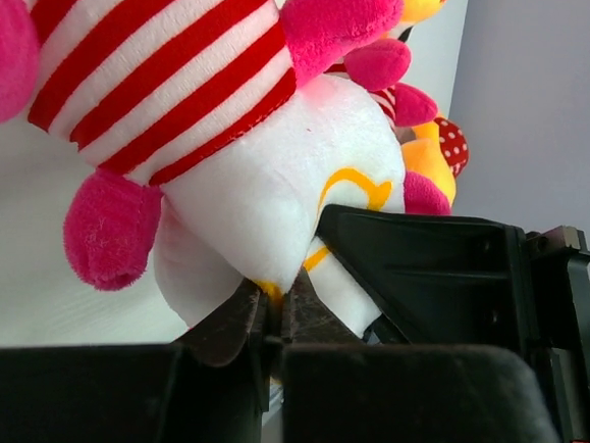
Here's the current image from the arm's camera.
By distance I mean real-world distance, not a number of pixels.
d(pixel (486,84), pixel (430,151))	29 centimetres
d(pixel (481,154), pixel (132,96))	68 centimetres
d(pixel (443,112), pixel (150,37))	60 centimetres
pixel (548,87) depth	59 centimetres
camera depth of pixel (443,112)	62 centimetres
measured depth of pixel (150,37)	10 centimetres
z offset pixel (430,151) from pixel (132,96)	33 centimetres
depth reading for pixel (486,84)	63 centimetres
